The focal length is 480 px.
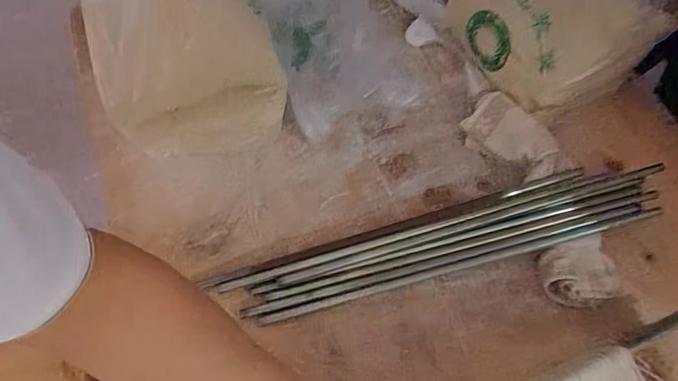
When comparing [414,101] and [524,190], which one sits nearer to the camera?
[524,190]

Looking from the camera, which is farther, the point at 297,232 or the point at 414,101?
the point at 414,101

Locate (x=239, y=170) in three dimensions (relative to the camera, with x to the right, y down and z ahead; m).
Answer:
(-0.144, -0.029, 0.699)

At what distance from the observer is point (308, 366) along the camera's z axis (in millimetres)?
571

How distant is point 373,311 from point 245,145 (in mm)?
291

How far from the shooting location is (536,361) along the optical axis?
0.58 m

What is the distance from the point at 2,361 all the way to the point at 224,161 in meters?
0.35

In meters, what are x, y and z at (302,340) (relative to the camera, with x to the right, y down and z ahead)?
(-0.044, 0.181, 0.583)

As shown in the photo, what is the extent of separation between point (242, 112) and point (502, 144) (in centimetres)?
37.3

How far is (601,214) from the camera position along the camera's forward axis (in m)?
0.66

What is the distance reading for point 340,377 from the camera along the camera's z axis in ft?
1.86

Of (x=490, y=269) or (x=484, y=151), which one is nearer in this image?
(x=490, y=269)

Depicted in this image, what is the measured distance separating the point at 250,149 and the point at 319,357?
301 millimetres

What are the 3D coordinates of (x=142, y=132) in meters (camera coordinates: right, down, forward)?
(-0.266, -0.079, 0.657)

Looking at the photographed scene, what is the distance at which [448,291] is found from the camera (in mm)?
616

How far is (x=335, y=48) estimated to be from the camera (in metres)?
0.76

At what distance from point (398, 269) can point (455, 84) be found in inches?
13.06

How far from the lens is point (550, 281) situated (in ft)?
2.02

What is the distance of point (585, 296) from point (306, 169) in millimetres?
401

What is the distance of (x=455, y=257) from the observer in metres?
0.63

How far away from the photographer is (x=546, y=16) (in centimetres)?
66.5
